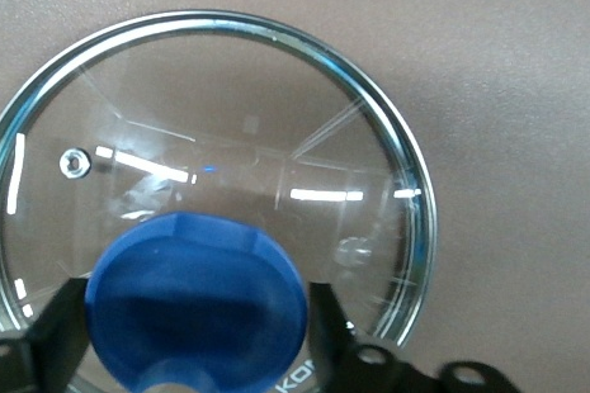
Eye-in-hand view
(1) Hey, how wide's the blue knob? Roughly is fine.
Solution: around 0.06 m
